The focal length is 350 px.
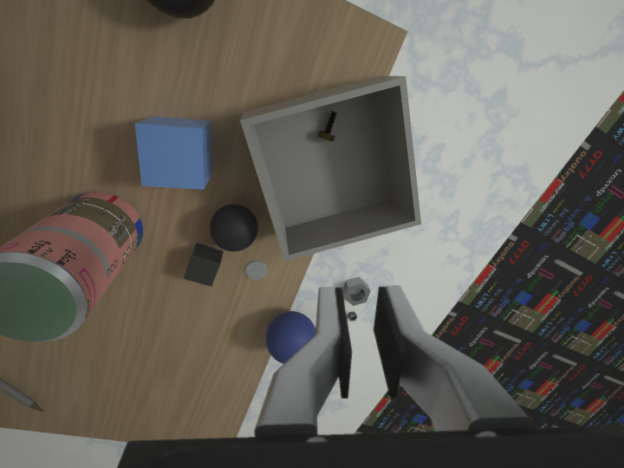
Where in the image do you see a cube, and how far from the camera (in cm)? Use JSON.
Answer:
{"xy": [174, 152], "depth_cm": 25.5}

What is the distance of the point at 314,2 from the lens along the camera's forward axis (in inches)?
10.46

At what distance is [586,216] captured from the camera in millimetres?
1345

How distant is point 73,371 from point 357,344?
1.054 feet

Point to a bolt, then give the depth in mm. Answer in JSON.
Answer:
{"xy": [328, 128], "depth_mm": 294}

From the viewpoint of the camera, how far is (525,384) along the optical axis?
1725mm

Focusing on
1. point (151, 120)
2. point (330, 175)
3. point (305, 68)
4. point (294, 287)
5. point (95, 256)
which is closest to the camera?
point (95, 256)

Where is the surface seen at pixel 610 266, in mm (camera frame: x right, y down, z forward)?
(1268, 138, 1469)

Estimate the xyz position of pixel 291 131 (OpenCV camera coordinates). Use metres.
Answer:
(-0.018, -0.089, 0.301)

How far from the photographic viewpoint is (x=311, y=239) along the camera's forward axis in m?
0.303

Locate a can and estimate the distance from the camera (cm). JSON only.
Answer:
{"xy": [65, 266], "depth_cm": 20.9}

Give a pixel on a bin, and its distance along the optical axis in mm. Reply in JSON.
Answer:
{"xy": [340, 171], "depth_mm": 321}

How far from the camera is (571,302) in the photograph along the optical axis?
1527 millimetres

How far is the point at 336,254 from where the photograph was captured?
14.25 inches

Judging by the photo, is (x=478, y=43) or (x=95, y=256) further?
(x=478, y=43)

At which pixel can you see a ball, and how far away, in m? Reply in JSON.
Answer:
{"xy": [233, 227], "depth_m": 0.291}

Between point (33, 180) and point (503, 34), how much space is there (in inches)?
16.46

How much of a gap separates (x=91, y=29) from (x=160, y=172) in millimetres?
116

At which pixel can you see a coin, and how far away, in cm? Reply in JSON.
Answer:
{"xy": [256, 269], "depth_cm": 35.5}

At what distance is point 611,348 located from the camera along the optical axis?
1693 millimetres

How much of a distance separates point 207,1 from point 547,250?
1558mm

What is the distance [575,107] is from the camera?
32.7 centimetres

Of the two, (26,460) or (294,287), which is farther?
(26,460)
